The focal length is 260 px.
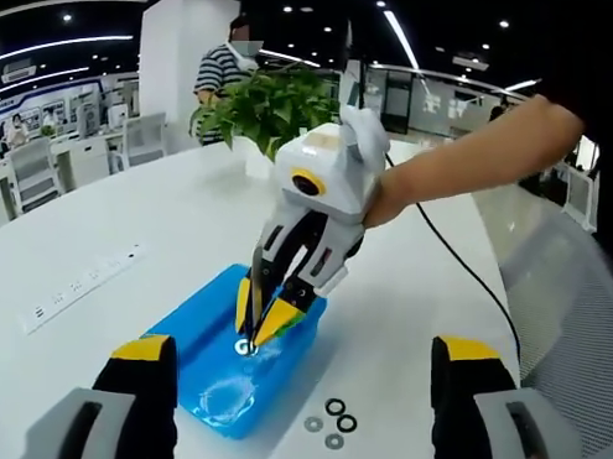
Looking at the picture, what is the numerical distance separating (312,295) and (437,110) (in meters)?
6.113

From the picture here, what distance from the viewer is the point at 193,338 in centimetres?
24.6

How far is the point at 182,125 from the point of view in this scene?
8.709 feet

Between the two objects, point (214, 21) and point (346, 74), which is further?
point (214, 21)

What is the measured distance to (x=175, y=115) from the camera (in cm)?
258.4

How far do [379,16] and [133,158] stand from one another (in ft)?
13.874

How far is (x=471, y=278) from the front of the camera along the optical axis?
37.0 centimetres

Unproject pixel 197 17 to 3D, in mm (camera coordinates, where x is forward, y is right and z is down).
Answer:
(2206, -1329, -2583)

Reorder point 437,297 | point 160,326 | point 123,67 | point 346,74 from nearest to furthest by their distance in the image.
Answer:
point 160,326
point 437,297
point 346,74
point 123,67

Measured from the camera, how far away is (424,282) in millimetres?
367

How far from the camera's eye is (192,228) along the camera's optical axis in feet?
1.555

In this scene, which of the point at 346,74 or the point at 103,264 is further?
the point at 346,74

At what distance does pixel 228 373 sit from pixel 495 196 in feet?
14.072

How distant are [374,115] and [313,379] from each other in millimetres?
241

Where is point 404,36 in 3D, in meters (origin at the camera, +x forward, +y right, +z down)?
(3.704, 1.877, -3.638)

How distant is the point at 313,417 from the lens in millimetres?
190

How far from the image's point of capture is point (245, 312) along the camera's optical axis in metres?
0.207

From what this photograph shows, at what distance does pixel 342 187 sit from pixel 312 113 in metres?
0.498

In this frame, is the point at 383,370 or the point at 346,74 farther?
the point at 346,74

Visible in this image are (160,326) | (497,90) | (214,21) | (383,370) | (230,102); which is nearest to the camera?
(160,326)

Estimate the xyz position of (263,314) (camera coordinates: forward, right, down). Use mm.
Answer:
(211, -36, 72)

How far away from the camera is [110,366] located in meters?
0.064

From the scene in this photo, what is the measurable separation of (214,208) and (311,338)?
1.299 feet
